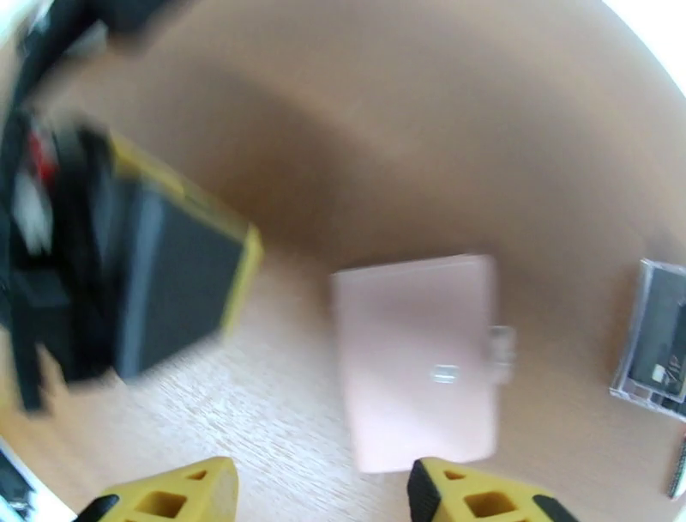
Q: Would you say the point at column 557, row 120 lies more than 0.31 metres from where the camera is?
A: no
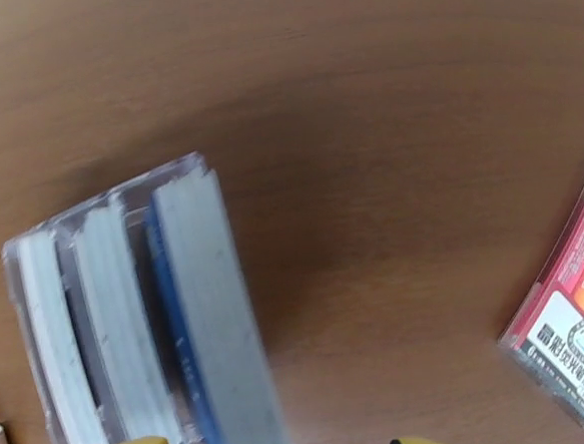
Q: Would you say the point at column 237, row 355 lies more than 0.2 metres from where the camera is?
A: no
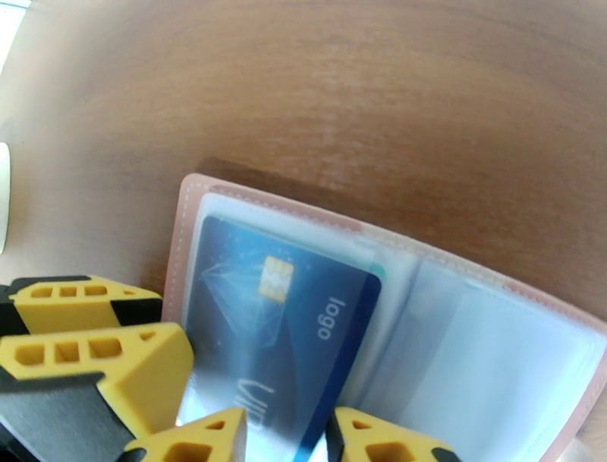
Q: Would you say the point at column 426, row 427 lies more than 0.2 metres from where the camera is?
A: no
